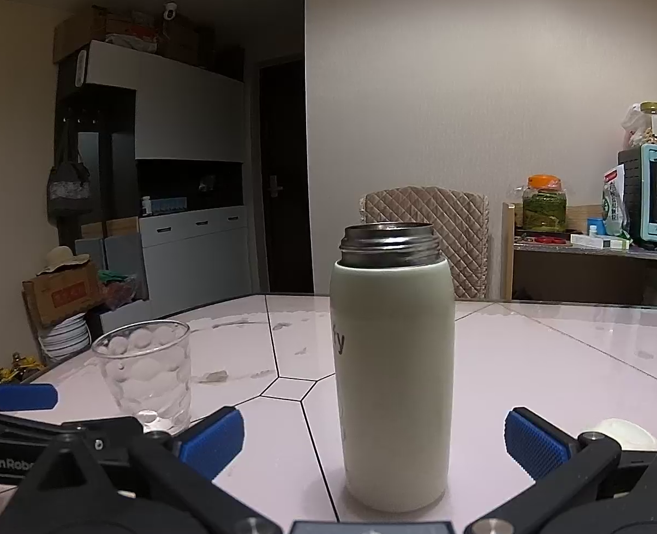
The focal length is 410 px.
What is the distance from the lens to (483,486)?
0.219m

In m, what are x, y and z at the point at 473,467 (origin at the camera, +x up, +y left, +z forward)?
(-0.134, -0.096, 0.238)

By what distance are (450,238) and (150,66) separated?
2.091 m

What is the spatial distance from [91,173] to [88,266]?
0.666 m

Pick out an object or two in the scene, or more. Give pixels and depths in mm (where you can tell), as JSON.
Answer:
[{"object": "cap", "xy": [619, 432]}, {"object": "table", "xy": [562, 340], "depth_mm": 447}, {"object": "upright bottle", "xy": [393, 373], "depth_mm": 182}]

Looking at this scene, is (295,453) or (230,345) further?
(230,345)

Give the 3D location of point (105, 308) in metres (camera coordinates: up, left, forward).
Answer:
(-0.190, 1.213, 1.964)

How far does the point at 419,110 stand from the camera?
1.349 meters

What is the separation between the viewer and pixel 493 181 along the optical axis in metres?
1.293

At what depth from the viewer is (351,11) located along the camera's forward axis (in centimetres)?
136.7

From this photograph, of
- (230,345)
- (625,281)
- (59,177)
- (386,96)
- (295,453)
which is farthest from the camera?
(59,177)

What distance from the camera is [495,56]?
121.3 centimetres

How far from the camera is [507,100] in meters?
1.228

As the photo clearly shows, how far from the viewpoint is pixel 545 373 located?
0.362 metres

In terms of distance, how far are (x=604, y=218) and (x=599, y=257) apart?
0.161 metres

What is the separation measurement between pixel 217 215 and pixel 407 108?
1835 millimetres

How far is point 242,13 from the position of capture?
245.3cm

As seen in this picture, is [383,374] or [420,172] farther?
[420,172]
